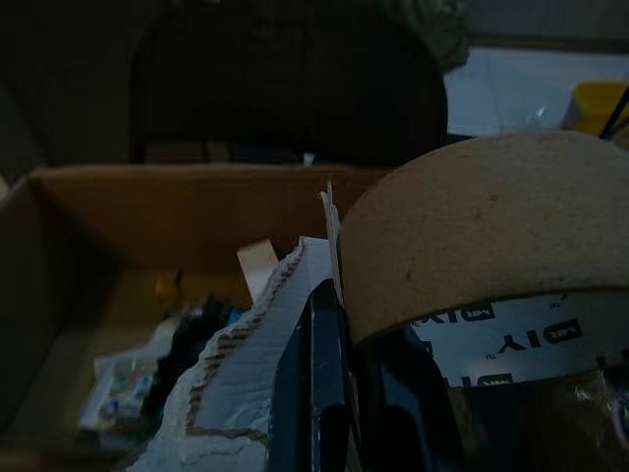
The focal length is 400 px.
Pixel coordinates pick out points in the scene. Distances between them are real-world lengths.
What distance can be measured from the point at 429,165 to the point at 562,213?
24mm

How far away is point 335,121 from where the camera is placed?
469mm

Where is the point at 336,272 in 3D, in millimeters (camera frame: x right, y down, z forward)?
(5, 9, 86)

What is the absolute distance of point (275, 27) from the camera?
0.46 meters

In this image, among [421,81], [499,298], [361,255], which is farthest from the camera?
[421,81]

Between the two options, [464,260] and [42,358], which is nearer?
[464,260]

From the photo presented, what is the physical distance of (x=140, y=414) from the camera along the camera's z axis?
385 millimetres

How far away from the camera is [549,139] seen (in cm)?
7.1

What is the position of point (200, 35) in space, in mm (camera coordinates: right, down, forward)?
(-138, -233, 482)

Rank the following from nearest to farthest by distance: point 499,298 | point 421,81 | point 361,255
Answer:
point 499,298 < point 361,255 < point 421,81

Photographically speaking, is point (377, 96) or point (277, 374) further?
point (377, 96)

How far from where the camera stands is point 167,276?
55.6cm

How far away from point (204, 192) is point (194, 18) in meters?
0.21

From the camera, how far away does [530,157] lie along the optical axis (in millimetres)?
68

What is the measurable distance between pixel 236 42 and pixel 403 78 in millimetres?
202

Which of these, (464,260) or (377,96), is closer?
(464,260)

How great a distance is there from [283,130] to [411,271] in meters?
0.45

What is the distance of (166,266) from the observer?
0.56 meters

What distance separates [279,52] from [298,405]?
0.46 meters

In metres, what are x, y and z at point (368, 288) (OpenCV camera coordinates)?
(0.010, 0.011, 0.072)

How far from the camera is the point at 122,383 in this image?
0.41 m

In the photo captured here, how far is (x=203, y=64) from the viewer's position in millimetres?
492

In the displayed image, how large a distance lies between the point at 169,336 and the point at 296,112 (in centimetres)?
28.8
